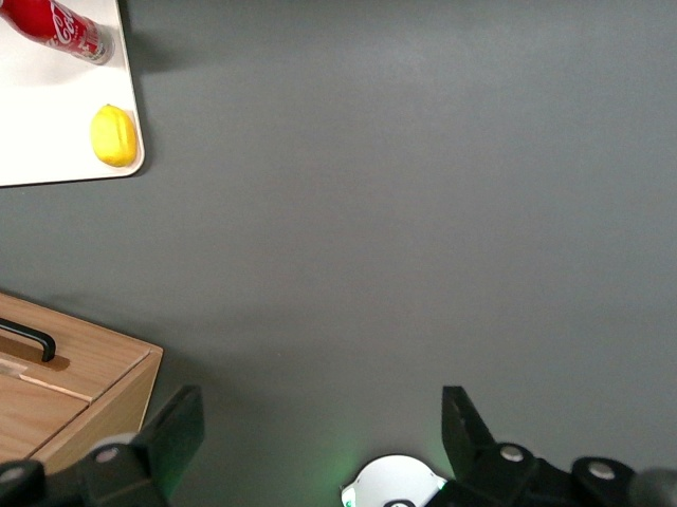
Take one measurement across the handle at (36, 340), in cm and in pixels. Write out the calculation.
Physical size: about 7.1 cm
Opposite edges: (10, 321), (54, 354)
Apparent size = sqrt((54 - 10)^2 + (354 - 321)^2) = 55 px
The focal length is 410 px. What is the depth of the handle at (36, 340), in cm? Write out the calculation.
Depth = focal length * physical size / apparent size = 410 * 7.1 / 55 = 52.9 cm
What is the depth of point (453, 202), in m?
0.605
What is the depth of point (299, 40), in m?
0.559
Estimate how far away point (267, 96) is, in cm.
57.4
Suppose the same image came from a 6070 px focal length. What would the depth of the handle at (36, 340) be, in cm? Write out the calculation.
Depth = focal length * physical size / apparent size = 6070 * 7.1 / 55 = 783.6 cm
